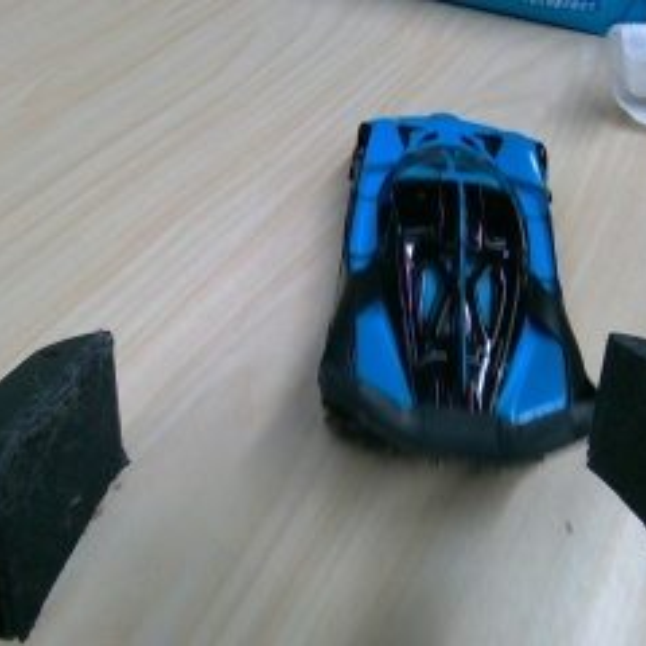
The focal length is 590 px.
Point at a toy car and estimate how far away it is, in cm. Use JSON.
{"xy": [453, 372], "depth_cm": 14.2}
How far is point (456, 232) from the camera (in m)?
0.165
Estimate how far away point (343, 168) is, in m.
0.233
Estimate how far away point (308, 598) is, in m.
0.140
